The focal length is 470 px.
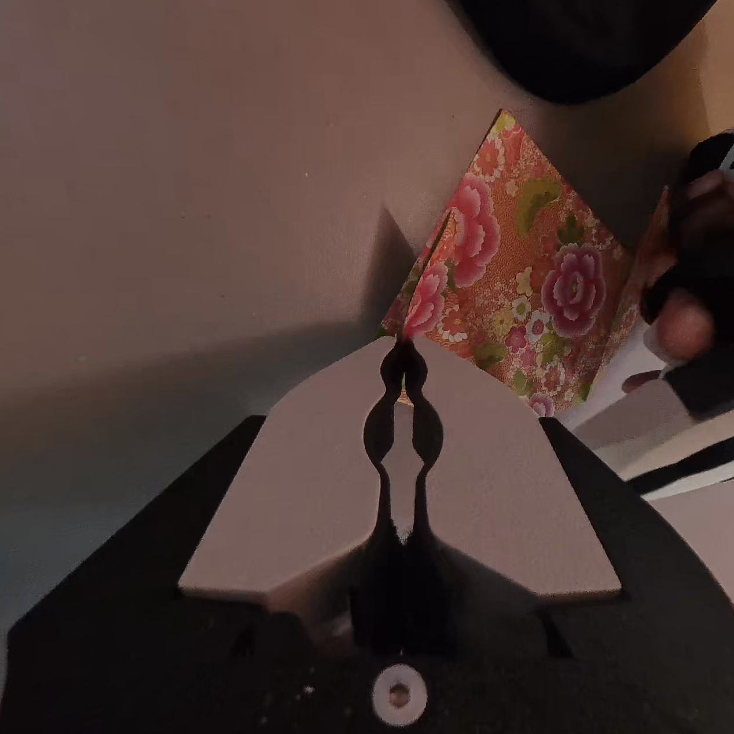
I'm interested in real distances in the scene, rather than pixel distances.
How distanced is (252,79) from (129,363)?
0.075 m

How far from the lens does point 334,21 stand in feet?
0.387

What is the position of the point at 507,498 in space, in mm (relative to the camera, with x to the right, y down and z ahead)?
(24, 22, 76)

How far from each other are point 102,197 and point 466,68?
0.102 m

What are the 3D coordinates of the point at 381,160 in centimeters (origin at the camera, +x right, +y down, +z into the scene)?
(0.5, -5.8, 13.1)

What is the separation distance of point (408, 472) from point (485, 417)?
7.5 centimetres

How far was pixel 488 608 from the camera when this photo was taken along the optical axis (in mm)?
66

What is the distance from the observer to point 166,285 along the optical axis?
4.72 inches

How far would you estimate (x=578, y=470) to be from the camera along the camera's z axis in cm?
8.1

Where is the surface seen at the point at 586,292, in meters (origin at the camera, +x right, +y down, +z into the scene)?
(0.084, -0.029, 0.171)

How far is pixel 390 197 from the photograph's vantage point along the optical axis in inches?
5.32

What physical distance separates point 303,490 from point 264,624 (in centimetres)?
2.3

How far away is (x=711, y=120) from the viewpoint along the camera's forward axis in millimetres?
175

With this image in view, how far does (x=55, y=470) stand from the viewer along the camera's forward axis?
12.1 centimetres

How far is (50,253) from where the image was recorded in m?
0.110

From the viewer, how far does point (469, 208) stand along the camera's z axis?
0.144 meters
